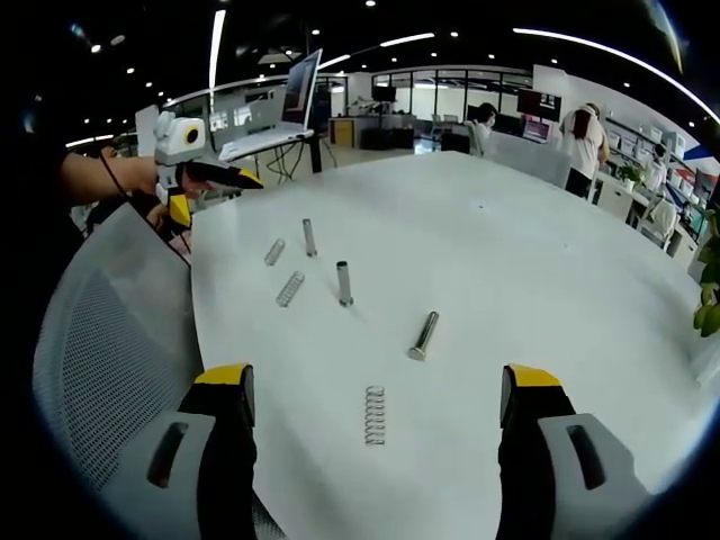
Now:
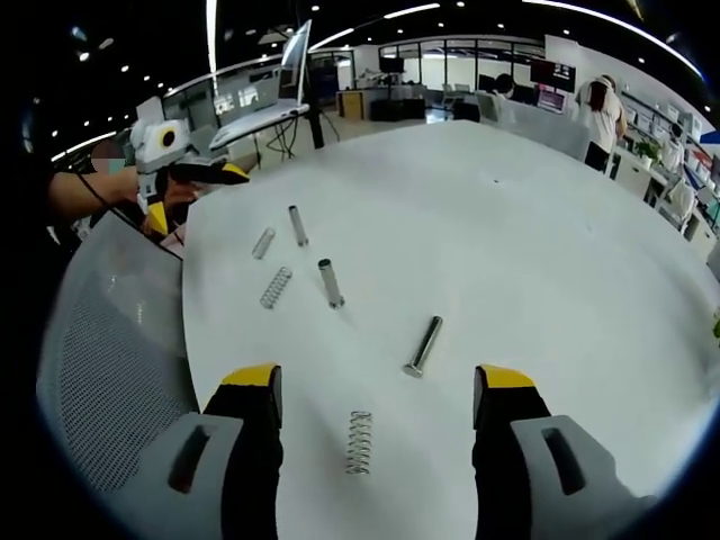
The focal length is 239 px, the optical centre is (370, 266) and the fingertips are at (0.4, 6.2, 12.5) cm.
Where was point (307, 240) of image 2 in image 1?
[316, 251]
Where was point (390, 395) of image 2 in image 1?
[397, 375]
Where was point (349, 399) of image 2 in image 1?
[361, 379]
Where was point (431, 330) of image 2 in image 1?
[430, 323]
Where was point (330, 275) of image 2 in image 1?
[345, 276]
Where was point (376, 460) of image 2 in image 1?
[389, 432]
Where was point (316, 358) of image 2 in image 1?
[330, 346]
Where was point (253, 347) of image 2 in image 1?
[269, 340]
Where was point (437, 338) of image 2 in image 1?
[434, 328]
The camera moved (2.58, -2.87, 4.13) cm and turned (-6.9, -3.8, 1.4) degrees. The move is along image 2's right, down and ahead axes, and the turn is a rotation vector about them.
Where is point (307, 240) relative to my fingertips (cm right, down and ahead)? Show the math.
In image 1: (316, 251)
Lens distortion: small
Without the rotation = (316, 251) rotated by (6.9, 3.8, -1.4) degrees = (331, 223)
Shift in x = 331 − 307 = 24 px
Pixels from centre = 331 − 370 = -39 px
Depth = (focal length × move right − pixels from centre × move ahead) ÷ shift = (239 × 2.58 − (-39) × 4.13) ÷ 24 = (616.62 − (-161.07)) ÷ 24 = 777.69 ÷ 24 = 32.4 cm
Right of the camera ≈ -8.7 cm
Down from the camera ≈ -3.6 cm
Offset = (right, down, depth) − fingertips = (-8.7, -3.6, 32.4) − (0.4, 6.2, 12.5) = (-9.1, -9.8, 19.9) cm
Is that point where the fingertips would close? no
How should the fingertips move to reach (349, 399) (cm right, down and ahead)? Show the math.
In image 1: (361, 379)
Lens distortion: too large to triangulate
Estimated depth ≈ 17.1 cm
Right of the camera ≈ -1.7 cm
Down from the camera ≈ 10.8 cm
Offset = (right, down, depth) − fingertips = (-1.7, 10.8, 17.1) − (0.4, 6.2, 12.5) = (-2.1, 4.6, 4.6) cm
Is that point where the fingertips would close? no
